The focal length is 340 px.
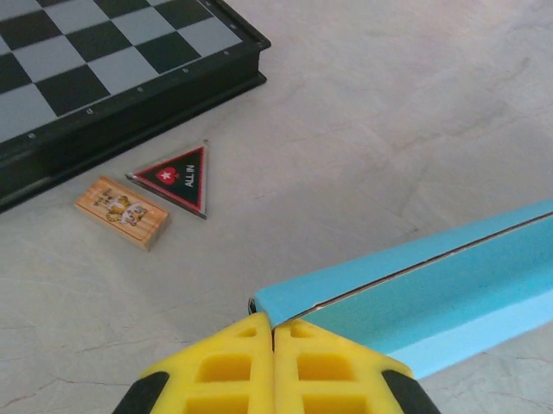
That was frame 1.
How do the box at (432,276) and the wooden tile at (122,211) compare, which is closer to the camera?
It's the box.

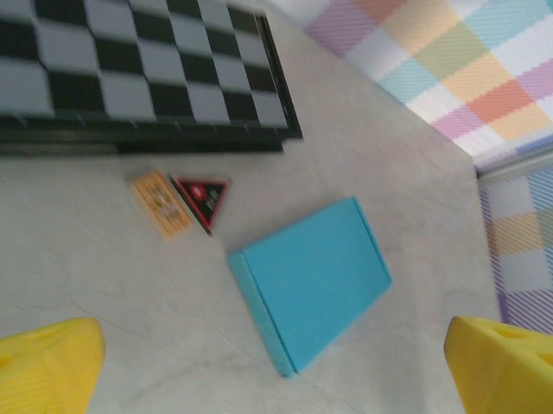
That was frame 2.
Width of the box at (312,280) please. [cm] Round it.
It measures about 13 centimeters.

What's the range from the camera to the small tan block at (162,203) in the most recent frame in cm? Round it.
Depth: 31 centimeters.

